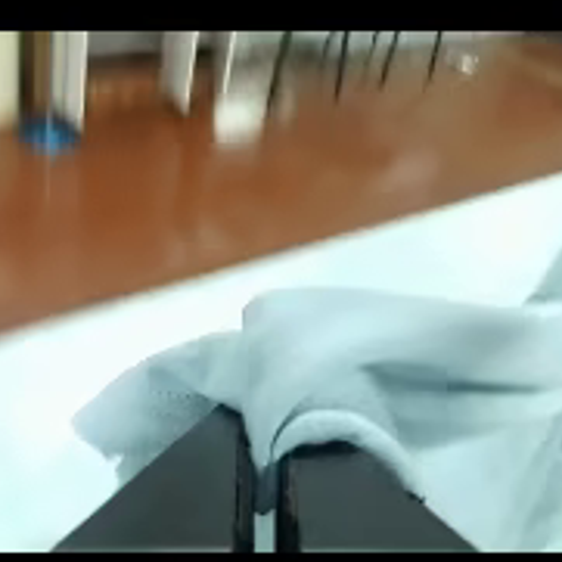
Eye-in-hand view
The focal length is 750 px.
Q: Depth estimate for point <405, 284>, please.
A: It's about 1245 mm away.
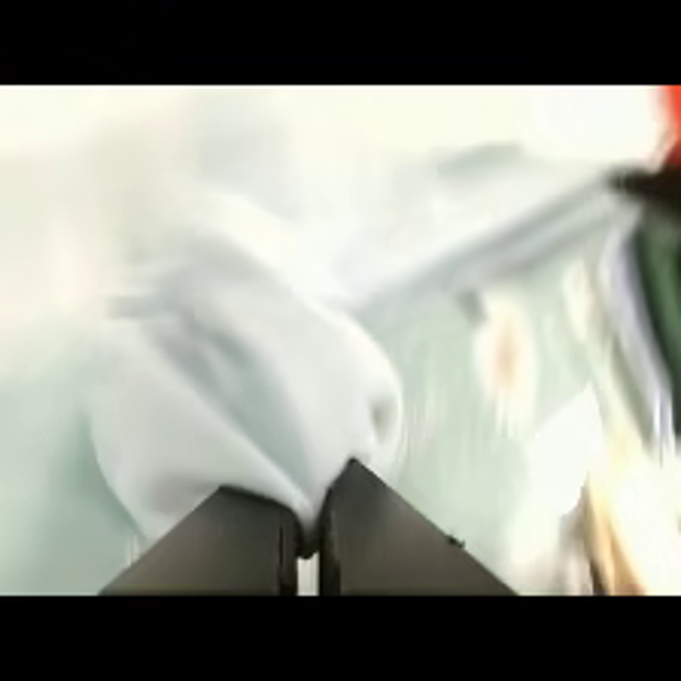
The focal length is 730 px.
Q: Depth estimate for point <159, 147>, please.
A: It's about 473 mm away.
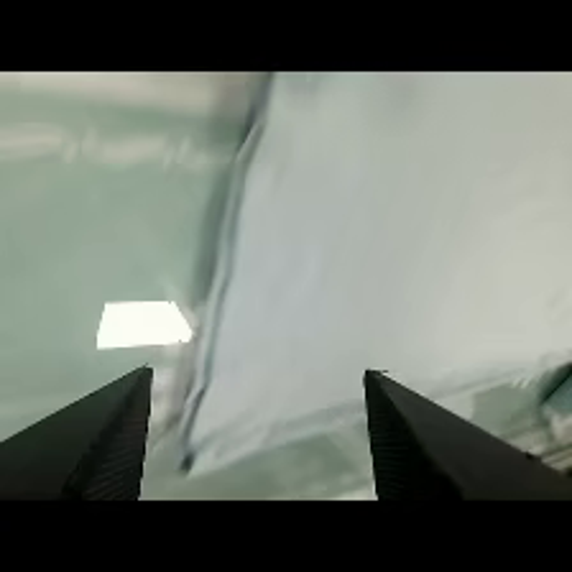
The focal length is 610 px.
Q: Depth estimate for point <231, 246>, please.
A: It's about 253 mm away.
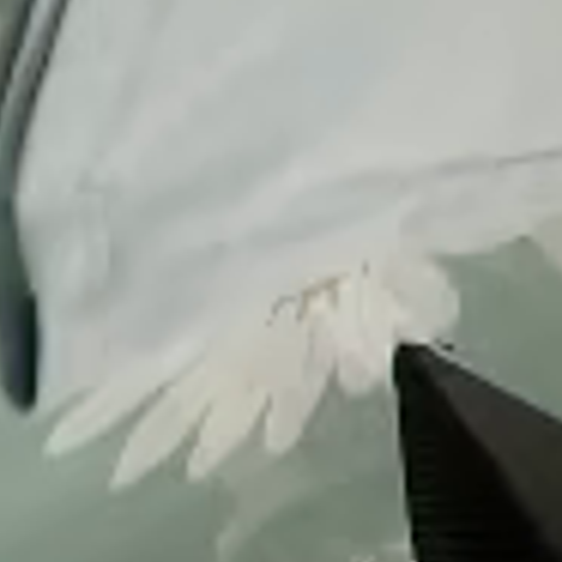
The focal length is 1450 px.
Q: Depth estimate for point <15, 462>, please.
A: It's about 233 mm away.
